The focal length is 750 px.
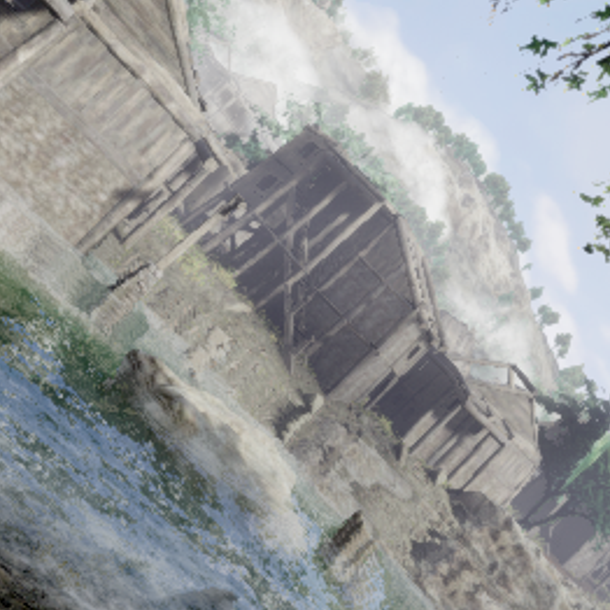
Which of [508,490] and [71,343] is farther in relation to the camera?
[508,490]

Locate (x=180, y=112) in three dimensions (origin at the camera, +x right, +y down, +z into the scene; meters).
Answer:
(-3.77, -6.17, 26.51)

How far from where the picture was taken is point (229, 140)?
4977 cm

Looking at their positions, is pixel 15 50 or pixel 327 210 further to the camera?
pixel 327 210

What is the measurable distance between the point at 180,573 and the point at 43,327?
369 inches

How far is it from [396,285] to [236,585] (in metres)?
25.5

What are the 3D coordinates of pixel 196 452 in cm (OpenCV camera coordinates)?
(-242, 353, 1823)

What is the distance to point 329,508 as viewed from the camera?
28.2m

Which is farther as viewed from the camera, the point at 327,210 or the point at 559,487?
the point at 559,487

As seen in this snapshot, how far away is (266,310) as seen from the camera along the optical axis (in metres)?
41.4

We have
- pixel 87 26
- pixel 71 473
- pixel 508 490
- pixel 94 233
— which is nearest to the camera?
pixel 71 473

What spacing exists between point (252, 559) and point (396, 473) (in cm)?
2065

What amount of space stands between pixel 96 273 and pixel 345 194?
19705mm

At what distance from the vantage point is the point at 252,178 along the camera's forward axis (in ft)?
140

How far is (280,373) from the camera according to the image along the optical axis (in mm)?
36066

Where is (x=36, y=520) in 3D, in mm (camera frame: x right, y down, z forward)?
(-3581, 3011, 11033)

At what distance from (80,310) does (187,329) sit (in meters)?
7.41

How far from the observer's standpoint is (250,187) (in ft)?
139

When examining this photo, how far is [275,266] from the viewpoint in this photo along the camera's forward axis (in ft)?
139

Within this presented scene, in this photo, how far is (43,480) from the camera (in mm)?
12851

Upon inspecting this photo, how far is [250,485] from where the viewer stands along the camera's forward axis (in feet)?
62.4

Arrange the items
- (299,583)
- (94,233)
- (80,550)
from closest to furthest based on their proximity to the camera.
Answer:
(80,550)
(299,583)
(94,233)

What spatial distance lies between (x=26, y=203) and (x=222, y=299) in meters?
12.3
